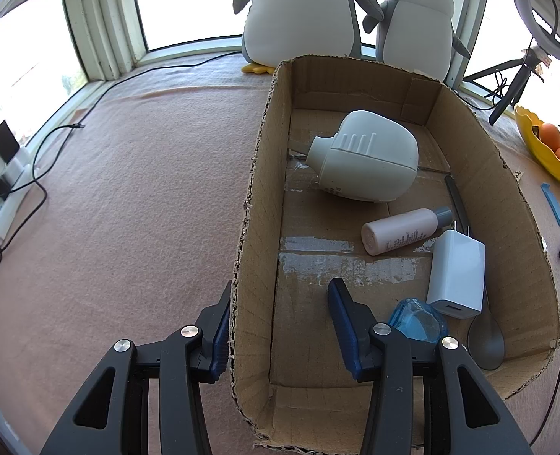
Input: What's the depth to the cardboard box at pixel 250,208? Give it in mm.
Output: The depth is 89 millimetres.
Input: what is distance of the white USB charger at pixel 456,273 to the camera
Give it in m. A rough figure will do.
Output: It's 0.10 metres away.
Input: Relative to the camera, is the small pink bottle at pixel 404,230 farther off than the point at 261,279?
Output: yes
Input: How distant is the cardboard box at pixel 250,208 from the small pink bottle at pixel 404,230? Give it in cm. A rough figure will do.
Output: 9 centimetres or so.
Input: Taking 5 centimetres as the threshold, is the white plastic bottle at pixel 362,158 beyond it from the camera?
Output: yes
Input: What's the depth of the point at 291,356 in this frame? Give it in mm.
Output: Roughly 110 millimetres from the viewpoint.
